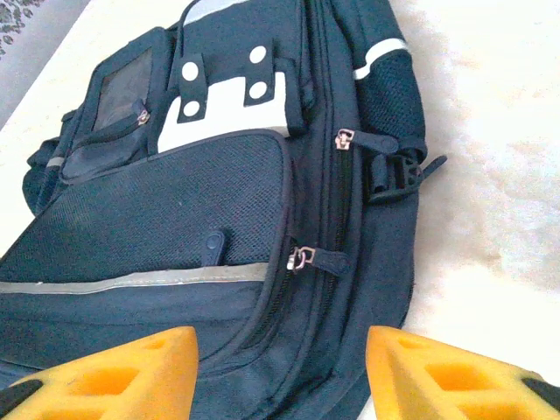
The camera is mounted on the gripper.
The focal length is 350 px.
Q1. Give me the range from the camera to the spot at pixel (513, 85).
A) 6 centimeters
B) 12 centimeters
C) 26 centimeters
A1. C

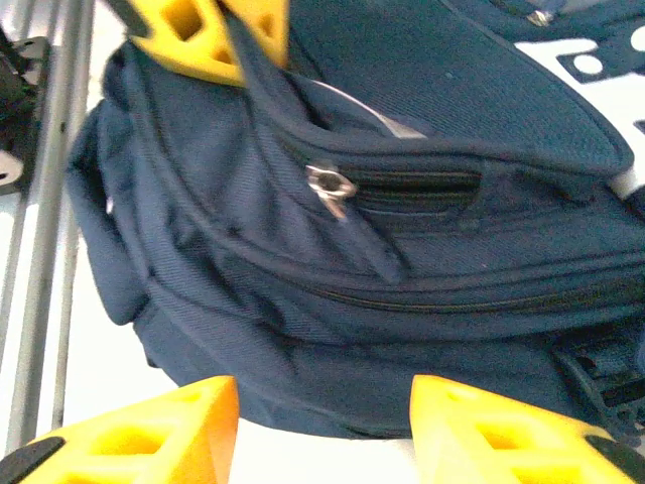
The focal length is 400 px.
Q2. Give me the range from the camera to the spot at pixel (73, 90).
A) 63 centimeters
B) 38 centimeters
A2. B

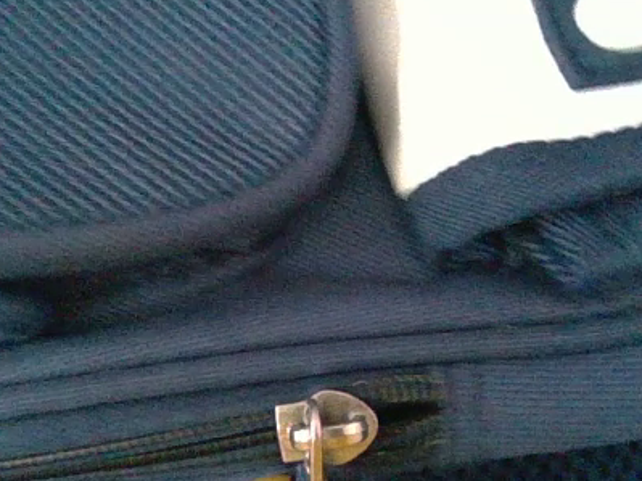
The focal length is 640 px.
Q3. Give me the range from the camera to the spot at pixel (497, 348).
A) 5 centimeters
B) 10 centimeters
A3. B

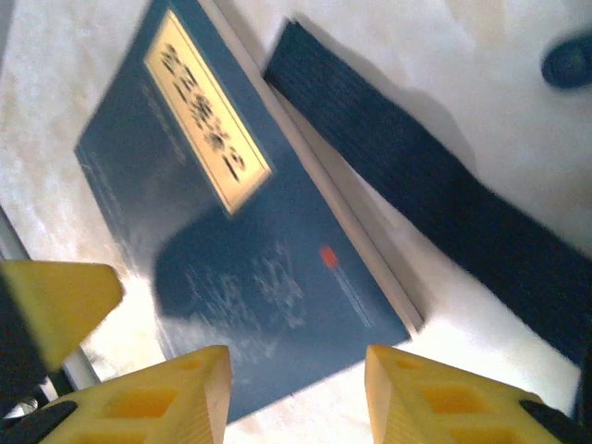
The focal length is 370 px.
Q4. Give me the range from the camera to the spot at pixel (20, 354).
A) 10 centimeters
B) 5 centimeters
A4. A

